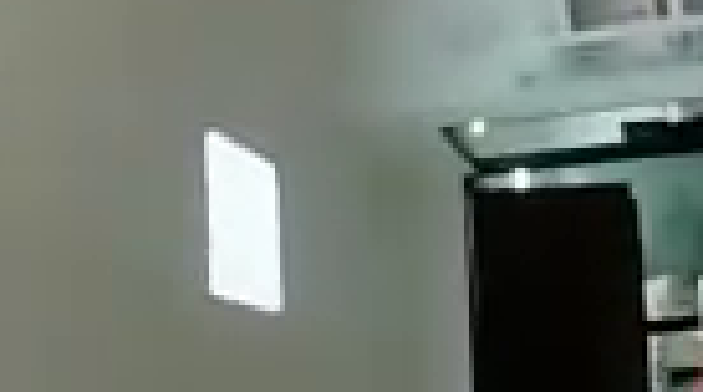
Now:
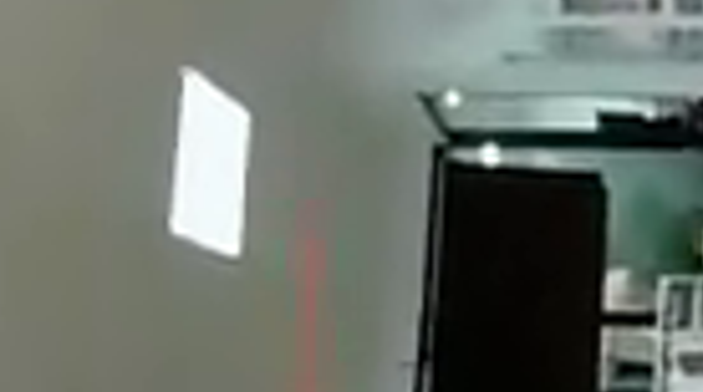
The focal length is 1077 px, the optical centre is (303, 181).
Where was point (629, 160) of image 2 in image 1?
[656, 166]
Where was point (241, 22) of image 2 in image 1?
[256, 78]
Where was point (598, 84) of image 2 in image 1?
[618, 95]
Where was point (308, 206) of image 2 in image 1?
[343, 253]
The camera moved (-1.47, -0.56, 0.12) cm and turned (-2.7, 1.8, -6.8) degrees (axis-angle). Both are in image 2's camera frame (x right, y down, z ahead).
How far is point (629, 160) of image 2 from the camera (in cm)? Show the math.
Same point in image 1: (656, 166)
Lens distortion: too large to triangulate
Estimated depth ≈ 594.8 cm
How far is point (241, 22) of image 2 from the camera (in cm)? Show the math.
Same point in image 1: (256, 78)
Lens distortion: small
Corrected for the turn = (256, 78) rotated by (2.7, -1.8, 6.8) degrees = (237, 20)
Parallax in x = 237 − 241 = -4 px, too small to triangulate
Estimated depth ≈ 413.3 cm
